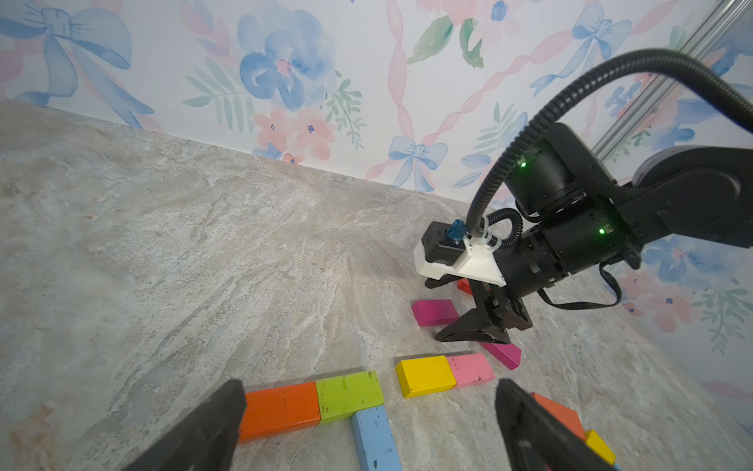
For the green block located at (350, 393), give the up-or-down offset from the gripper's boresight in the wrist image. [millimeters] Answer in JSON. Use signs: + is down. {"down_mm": 127}
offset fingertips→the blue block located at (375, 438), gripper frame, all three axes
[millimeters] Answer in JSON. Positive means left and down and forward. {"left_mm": -3, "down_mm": 142, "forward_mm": 59}
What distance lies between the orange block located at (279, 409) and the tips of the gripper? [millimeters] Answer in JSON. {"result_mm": 147}
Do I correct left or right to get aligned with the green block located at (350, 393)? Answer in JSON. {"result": "left"}
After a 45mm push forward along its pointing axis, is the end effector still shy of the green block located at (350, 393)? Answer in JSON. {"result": true}
